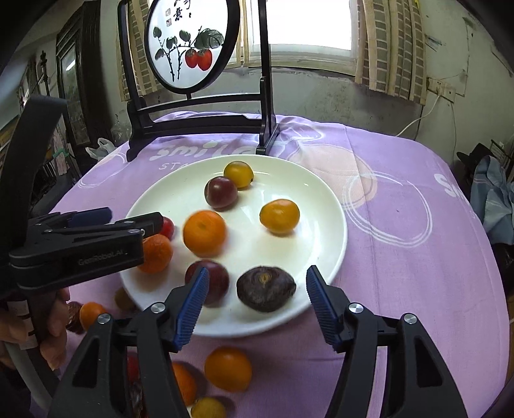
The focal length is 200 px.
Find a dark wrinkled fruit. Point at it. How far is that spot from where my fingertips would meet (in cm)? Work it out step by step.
Where the fingertips would meet: at (259, 273), depth: about 12.9 cm
Dark wrinkled fruit: at (266, 289), depth: about 14.3 cm
Ahead = object depth - fingertip depth = 14.3 - 12.9 = 1.4 cm
Right of the fingertips: about 0.5 cm
Down from the fingertips: about 1.7 cm
Total distance = sqrt(ahead^2 + right^2 + down^2) = sqrt(1.4^2 + 0.5^2 + 1.7^2) = 2.3 cm
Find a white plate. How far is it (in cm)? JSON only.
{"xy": [321, 206], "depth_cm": 22.3}
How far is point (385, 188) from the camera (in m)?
0.26
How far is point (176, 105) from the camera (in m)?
0.36
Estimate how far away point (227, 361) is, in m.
0.11
